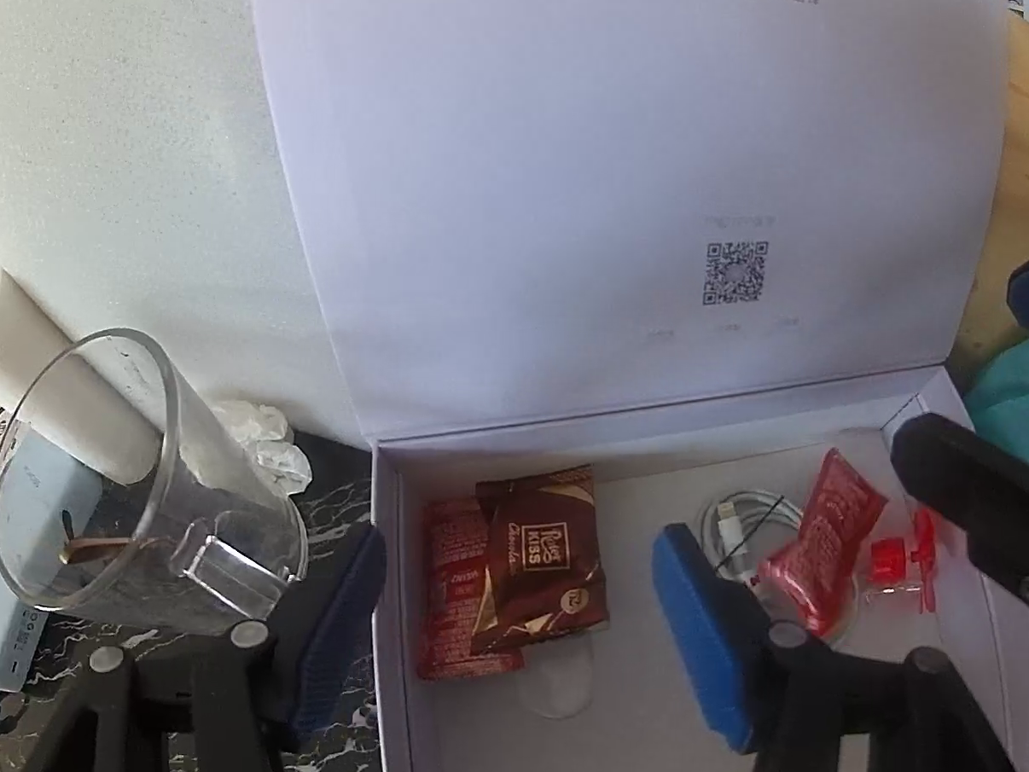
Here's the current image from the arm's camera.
Input: To stop the brown chocolate wrapper at (545, 577) from being pushed sideways into the red snack packet at (816, 565), which side of the brown chocolate wrapper at (545, 577) should a stopper go on, right or left, as the camera sees it?
Output: right
Input: In the image, which direction should the red snack packet at (816, 565) be nudged to increase its distance from the brown chocolate wrapper at (545, 577), right or left?
Output: right
